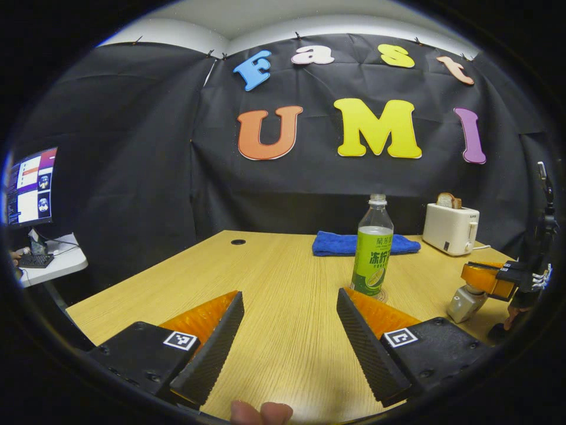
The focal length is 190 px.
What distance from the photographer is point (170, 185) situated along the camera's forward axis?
0.711 m

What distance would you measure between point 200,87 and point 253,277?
1117 mm

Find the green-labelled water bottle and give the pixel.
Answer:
(373, 254)

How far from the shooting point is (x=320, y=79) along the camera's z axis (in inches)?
24.85

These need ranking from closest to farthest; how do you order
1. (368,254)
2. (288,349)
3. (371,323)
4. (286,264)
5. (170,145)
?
(371,323), (288,349), (368,254), (286,264), (170,145)

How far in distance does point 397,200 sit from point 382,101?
18.19 inches

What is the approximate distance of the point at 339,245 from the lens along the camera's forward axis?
1.732ft

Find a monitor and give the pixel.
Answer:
[29, 187]

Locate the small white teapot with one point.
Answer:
(463,301)

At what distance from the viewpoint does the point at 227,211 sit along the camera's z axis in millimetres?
805

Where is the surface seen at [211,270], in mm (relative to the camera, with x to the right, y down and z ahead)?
(-168, 153, 404)

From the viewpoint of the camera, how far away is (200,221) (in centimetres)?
81.5

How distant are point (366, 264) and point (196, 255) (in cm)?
44.6

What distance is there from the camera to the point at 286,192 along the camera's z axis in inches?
27.62

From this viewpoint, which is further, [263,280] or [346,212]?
[346,212]

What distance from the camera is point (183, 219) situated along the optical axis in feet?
2.494

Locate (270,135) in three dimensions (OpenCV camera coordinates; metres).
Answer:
(-0.051, -0.360, 0.718)

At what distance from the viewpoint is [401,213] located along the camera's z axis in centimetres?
58.9

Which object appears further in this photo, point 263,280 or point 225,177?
point 225,177

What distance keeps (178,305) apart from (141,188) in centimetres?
61.0
